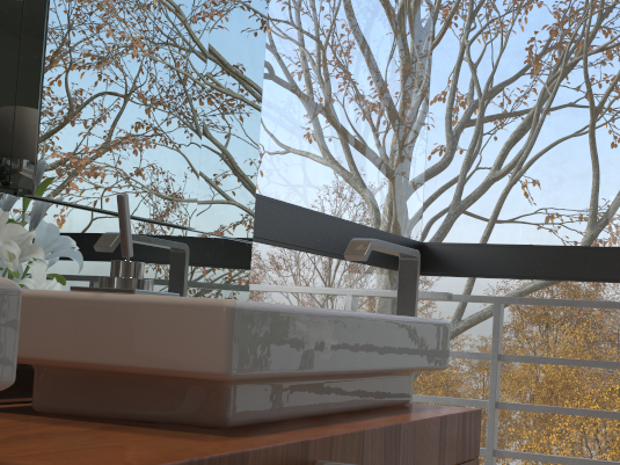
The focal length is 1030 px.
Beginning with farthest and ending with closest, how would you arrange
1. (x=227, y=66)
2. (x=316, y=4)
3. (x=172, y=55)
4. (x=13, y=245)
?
(x=316, y=4) > (x=227, y=66) > (x=172, y=55) > (x=13, y=245)

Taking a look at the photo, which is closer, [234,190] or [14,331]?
[14,331]

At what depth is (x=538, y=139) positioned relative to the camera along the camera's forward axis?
5.06 meters

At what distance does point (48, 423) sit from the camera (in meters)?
1.16

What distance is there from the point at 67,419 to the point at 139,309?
175mm

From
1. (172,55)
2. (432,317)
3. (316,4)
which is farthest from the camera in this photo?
(432,317)

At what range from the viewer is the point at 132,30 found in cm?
159

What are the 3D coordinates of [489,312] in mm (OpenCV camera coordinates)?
(2635, 1173, 14912)

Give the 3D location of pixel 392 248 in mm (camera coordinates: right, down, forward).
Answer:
(148, 29, 1845)

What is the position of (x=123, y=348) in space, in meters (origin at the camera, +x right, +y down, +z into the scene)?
(-0.21, 0.13, 1.16)

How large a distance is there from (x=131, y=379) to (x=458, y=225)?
4.13m

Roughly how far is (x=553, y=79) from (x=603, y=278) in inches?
564

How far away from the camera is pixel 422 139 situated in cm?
513

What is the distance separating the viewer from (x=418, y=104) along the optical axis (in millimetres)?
13170

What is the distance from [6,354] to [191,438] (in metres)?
0.32

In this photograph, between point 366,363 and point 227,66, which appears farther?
point 227,66

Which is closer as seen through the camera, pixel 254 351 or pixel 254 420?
pixel 254 351

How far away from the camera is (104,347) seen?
3.83 feet

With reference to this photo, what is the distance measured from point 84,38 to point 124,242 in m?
0.40

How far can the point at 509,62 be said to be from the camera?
529 centimetres

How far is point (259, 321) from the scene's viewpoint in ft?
3.79

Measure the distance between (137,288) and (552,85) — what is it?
49.8ft

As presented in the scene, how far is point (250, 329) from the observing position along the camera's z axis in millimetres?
1139
